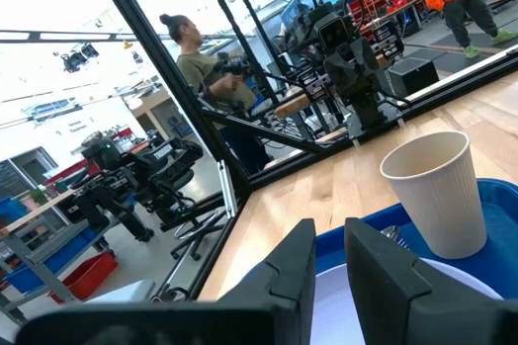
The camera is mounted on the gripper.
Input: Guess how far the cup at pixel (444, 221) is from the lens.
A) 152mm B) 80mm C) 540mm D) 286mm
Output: D)
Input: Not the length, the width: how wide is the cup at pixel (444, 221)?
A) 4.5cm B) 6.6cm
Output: B)
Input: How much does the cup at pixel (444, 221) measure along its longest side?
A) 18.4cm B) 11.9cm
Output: B)
